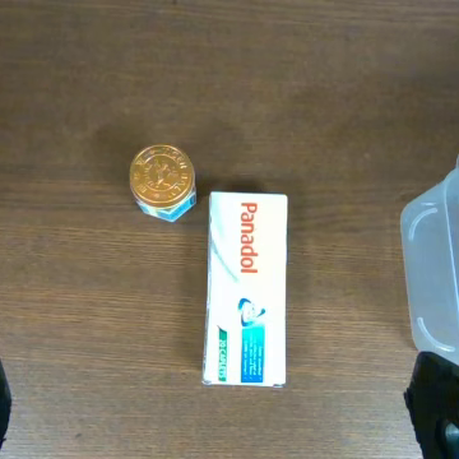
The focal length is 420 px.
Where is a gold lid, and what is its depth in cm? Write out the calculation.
Location: (162, 171)
Opposite edges: (130, 175), (193, 175)
Span in the image = 193 - 130 = 63 px
Actual span ≈ 3.8 cm
Distance from the camera = focal length * actual span / span in the image = 420 * 3.8 / 63 = 25.3 cm
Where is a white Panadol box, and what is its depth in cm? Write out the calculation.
Location: (244, 356)
Opposite edges: (244, 384), (246, 194)
Span in the image = sqrt((246 - 244)^2 + (384 - 194)^2) = 190 px
Actual span ≈ 11.9 cm
Distance from the camera = focal length * actual span / span in the image = 420 * 11.9 / 190 = 26.3 cm
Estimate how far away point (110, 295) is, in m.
0.287
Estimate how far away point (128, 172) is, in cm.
30.5
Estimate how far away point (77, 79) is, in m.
0.321
